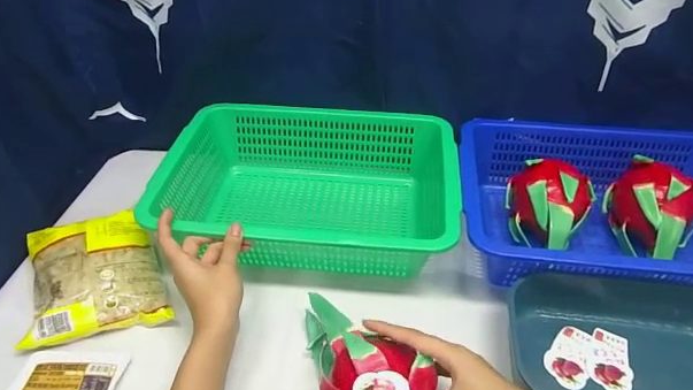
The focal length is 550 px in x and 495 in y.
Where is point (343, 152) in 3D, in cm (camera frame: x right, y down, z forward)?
(-0.5, -6.6, 76.9)

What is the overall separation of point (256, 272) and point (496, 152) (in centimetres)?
36.9

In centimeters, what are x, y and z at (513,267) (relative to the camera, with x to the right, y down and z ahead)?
(17.8, 8.5, 59.2)

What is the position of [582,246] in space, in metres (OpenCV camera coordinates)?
(0.291, 0.070, 0.683)

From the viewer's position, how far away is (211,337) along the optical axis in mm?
487

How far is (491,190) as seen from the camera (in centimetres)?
76.1

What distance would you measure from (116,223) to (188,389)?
0.878 feet

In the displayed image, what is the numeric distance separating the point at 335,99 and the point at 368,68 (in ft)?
0.241

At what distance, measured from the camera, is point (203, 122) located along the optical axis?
724mm

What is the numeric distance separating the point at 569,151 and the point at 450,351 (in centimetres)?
42.6

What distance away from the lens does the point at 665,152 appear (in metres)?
0.721

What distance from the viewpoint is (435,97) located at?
72.5 centimetres

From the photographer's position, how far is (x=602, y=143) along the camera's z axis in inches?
29.11

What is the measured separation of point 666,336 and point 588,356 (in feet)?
0.301

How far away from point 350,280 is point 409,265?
72 mm

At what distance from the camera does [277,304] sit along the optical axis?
0.617m

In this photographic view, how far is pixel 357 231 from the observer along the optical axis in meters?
0.706

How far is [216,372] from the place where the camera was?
1.576 feet
